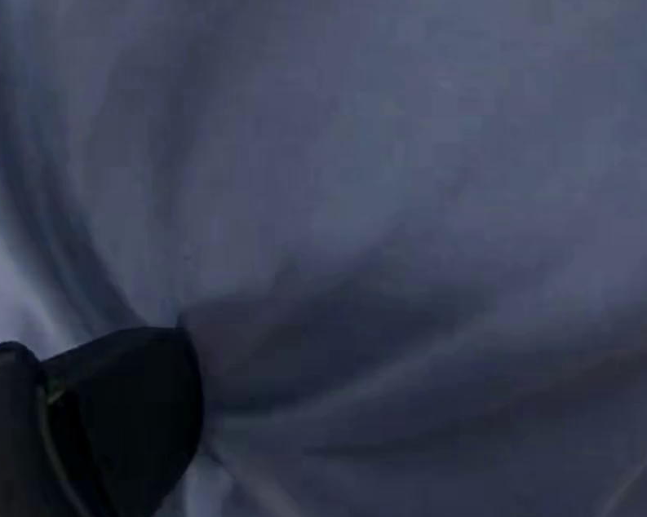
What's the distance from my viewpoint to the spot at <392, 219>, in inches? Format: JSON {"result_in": 4}
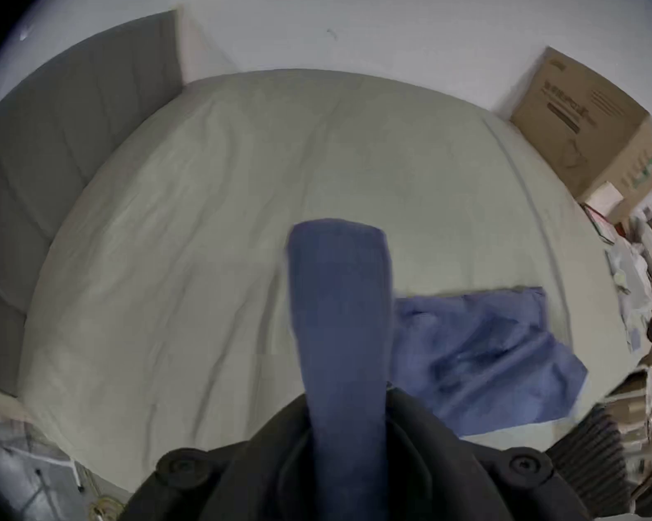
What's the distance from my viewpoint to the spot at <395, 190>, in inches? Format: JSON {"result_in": 14}
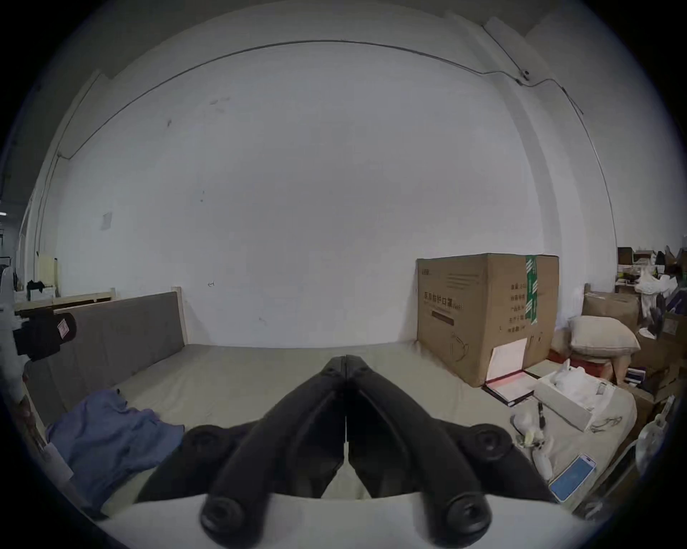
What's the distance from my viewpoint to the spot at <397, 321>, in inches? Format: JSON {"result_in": 46}
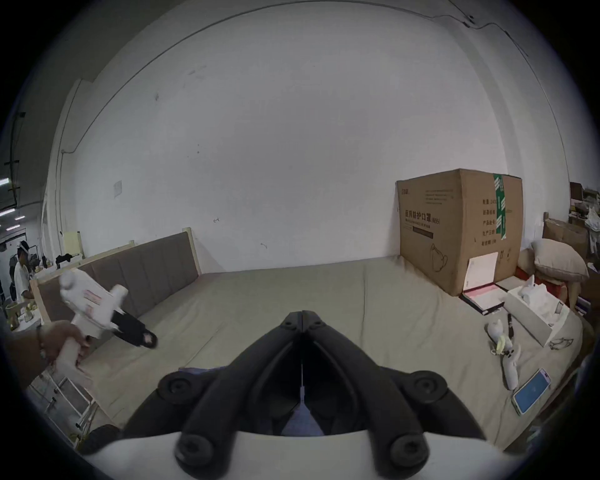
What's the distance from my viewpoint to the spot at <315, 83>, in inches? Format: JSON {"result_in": 36}
